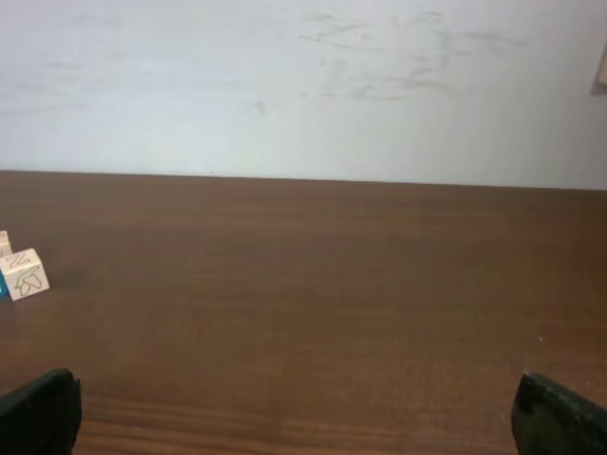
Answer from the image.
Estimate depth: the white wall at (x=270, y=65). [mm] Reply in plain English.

Approximately 560mm.

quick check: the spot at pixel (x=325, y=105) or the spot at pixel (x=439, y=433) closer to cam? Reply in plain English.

Should be the spot at pixel (x=439, y=433).

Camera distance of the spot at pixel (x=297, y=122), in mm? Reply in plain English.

594mm, roughly.

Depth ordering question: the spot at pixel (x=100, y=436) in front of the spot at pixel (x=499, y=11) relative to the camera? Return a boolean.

true

